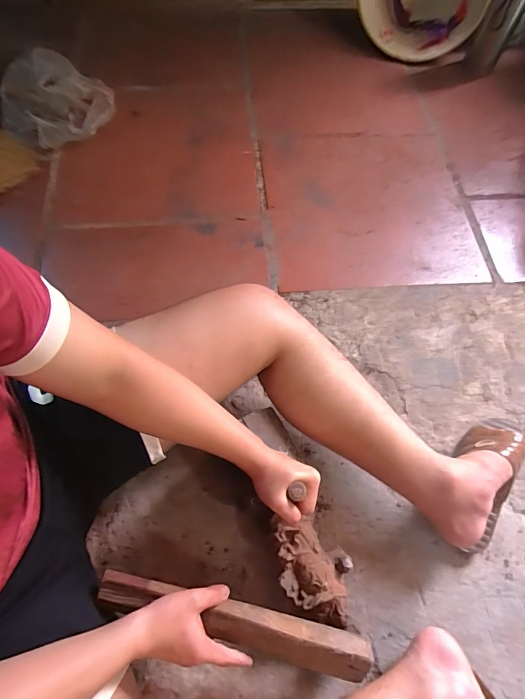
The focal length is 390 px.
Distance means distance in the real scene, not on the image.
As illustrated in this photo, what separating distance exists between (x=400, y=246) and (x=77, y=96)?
0.814 metres

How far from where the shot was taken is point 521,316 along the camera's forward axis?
83.9 centimetres

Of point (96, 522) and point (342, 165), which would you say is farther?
point (342, 165)

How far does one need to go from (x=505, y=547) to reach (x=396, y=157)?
91.4 cm

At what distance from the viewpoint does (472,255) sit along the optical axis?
915 mm

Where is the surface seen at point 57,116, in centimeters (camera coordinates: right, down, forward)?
(-47.5, -53.8, 90.8)

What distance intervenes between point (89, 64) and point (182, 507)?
3.984 feet

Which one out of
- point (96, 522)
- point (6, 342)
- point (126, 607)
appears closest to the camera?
point (6, 342)

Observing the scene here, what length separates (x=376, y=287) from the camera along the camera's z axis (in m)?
0.870

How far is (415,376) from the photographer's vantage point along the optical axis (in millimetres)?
765

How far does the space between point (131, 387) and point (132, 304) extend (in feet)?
1.356

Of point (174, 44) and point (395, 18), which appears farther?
point (395, 18)

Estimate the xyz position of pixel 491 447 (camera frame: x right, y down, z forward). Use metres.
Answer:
(0.367, 0.159, 0.627)

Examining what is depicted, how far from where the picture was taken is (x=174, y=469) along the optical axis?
661mm

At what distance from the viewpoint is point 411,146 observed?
3.402 ft

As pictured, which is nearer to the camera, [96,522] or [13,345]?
[13,345]

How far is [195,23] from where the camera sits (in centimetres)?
113.5

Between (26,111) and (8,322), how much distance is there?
83.1cm

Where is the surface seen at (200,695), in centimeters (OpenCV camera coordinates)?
(-8.7, 48.3, 53.3)

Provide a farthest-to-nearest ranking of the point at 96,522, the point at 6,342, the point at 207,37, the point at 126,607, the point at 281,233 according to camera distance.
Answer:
the point at 207,37, the point at 281,233, the point at 96,522, the point at 126,607, the point at 6,342

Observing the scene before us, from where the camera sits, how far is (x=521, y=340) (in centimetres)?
80.9

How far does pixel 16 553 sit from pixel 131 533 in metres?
0.251

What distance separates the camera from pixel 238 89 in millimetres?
1054
